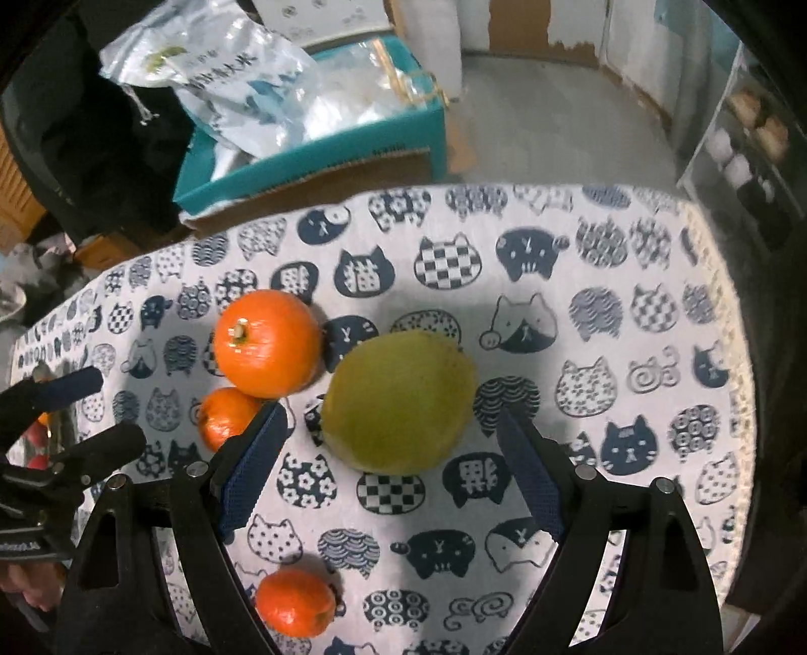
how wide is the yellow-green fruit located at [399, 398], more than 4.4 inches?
no
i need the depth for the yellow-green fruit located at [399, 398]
4.8 inches
